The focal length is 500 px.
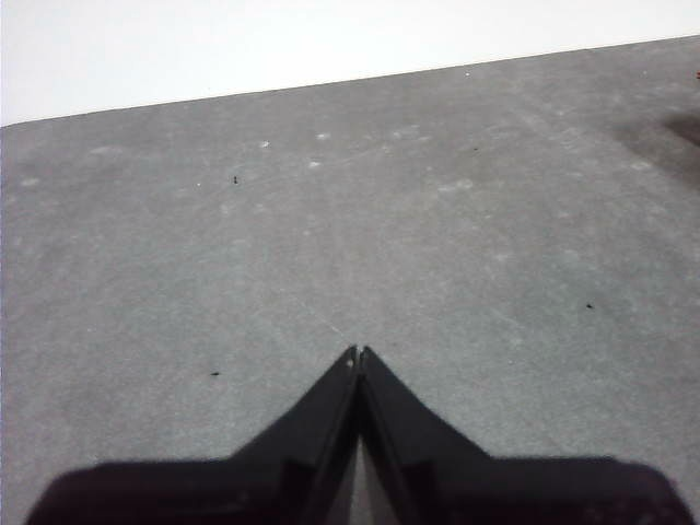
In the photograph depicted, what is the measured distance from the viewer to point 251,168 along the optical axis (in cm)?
48.2

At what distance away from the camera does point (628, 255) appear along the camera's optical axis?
0.33 m

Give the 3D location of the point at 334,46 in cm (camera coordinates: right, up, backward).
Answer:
(-3.2, 28.9, -66.3)

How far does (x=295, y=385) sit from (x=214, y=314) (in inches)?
3.26

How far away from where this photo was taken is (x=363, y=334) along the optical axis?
0.29m

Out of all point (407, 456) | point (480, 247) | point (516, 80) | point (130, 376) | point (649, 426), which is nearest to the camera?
point (407, 456)

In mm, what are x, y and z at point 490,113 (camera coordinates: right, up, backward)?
(145, 165, -547)

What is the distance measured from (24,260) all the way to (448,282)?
31.7cm

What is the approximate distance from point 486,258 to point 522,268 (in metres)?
0.02

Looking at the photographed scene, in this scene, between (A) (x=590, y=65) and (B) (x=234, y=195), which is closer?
(B) (x=234, y=195)

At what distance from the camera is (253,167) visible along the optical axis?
481mm

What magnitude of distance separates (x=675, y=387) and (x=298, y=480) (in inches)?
9.48

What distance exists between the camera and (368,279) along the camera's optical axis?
1.072 ft

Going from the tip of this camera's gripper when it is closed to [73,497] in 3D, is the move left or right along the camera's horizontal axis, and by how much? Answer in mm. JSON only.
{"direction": "left", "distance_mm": 30}

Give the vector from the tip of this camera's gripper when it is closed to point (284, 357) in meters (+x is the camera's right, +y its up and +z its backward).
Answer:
(-0.041, -0.026, -0.144)

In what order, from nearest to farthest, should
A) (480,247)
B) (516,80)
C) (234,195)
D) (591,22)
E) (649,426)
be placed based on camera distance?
(649,426) → (480,247) → (234,195) → (516,80) → (591,22)

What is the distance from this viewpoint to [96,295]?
0.34 metres

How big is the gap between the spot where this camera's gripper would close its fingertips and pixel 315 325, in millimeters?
165

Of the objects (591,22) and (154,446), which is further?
(591,22)

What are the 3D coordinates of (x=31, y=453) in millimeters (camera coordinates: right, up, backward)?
(-158, -92, -239)

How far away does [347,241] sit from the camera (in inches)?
14.38

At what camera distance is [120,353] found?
290mm

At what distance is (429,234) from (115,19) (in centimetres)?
50.6

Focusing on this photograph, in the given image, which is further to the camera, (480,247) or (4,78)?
(4,78)

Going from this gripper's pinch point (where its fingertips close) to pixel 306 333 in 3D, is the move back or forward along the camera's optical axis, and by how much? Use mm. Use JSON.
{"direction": "forward", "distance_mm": 158}

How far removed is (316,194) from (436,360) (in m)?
0.21

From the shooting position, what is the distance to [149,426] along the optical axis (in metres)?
0.25
